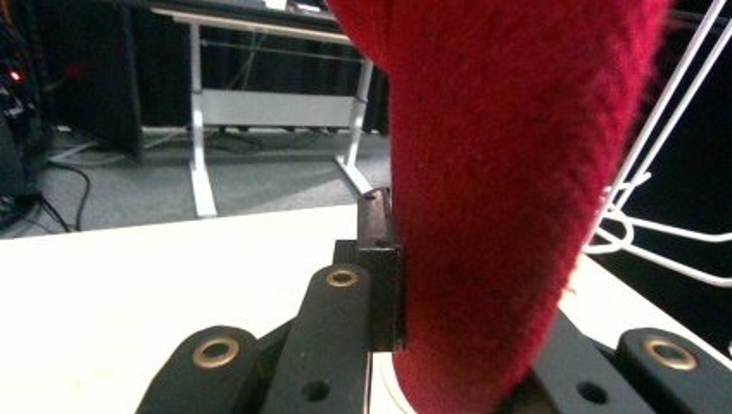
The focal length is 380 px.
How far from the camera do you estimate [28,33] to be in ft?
4.783

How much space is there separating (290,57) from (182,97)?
0.580 metres

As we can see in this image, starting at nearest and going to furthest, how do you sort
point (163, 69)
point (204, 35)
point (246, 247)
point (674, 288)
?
1. point (246, 247)
2. point (674, 288)
3. point (204, 35)
4. point (163, 69)

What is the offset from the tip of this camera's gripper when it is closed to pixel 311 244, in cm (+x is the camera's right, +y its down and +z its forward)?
(-8.0, 4.0, 37.2)

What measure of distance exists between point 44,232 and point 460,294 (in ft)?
5.093

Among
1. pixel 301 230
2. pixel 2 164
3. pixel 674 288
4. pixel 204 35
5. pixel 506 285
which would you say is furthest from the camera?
pixel 204 35

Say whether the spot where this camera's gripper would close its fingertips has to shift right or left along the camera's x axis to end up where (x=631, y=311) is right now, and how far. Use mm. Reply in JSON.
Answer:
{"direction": "right", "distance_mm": 349}

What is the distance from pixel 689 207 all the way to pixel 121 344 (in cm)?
121.1

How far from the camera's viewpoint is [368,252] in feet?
0.275

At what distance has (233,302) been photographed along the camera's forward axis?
1.246 ft

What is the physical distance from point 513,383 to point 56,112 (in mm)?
2158

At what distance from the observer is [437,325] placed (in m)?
0.072

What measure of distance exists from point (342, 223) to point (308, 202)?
1135 millimetres

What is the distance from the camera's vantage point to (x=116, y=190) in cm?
144.8

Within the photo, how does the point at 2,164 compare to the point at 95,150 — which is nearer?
the point at 2,164

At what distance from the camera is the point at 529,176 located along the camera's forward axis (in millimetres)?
49

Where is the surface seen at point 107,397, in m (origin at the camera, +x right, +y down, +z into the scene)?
(-0.194, 0.143, 0.279)

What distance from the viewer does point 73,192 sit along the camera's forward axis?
4.559ft

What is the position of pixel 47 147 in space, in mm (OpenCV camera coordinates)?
(-1321, -248, 1540)

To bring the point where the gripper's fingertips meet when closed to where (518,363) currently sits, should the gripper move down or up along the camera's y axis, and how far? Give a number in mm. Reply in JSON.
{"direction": "down", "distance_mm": 17}

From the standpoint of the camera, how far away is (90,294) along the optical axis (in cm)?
35.3

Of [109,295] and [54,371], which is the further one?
[109,295]

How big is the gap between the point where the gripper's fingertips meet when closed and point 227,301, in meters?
0.318

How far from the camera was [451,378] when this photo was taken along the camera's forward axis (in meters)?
0.071

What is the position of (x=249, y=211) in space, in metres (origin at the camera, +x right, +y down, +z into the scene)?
(-0.469, 0.016, 1.505)

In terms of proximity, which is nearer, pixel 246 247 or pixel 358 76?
pixel 246 247

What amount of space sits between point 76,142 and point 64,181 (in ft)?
1.201
